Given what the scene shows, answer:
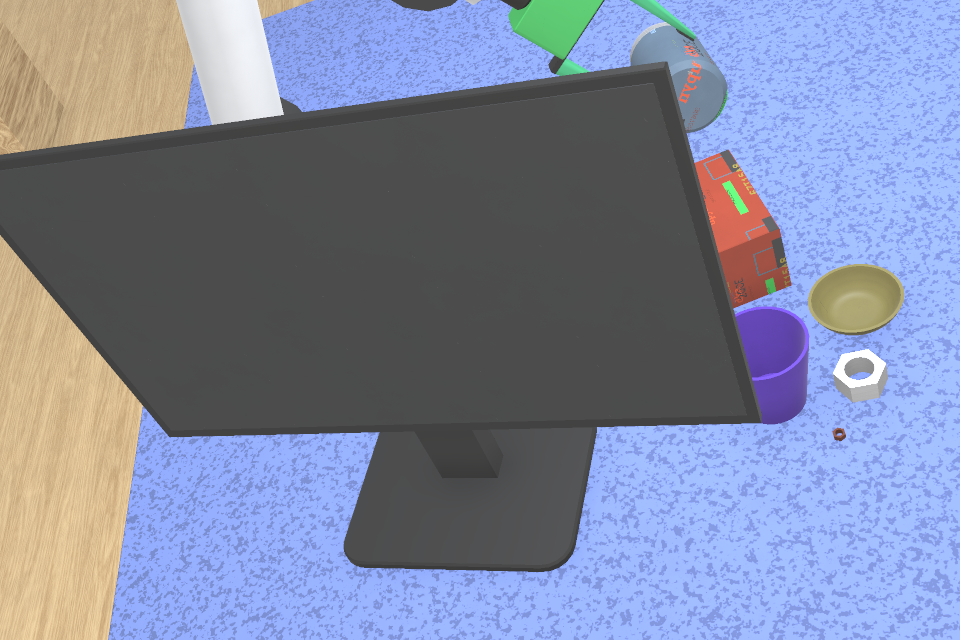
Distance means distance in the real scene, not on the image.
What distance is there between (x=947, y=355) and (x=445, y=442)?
439mm

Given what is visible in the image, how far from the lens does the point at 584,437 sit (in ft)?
3.576

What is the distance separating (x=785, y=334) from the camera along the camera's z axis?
1040mm

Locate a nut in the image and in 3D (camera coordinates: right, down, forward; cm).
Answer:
[858,365], at (32.8, 3.9, 104.5)

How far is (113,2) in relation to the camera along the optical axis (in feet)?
13.762

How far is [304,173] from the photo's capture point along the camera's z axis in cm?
83.0

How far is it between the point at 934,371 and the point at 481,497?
406mm

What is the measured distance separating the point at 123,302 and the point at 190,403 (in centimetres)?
13.6

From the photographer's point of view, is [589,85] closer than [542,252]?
Yes

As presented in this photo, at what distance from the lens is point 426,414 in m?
1.021

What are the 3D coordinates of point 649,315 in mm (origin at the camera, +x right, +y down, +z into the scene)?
(121, -3, 865)

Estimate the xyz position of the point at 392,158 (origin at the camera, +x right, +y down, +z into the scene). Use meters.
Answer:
(-0.058, -0.107, 0.801)

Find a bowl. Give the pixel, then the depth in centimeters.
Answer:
(856,299), 110.2 centimeters

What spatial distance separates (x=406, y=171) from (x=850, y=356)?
0.455 m

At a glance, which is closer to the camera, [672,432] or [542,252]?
[542,252]

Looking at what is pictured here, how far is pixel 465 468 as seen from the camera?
3.579 feet

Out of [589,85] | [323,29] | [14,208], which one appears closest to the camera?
[589,85]

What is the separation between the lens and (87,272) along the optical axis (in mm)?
971

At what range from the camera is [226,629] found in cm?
108.9
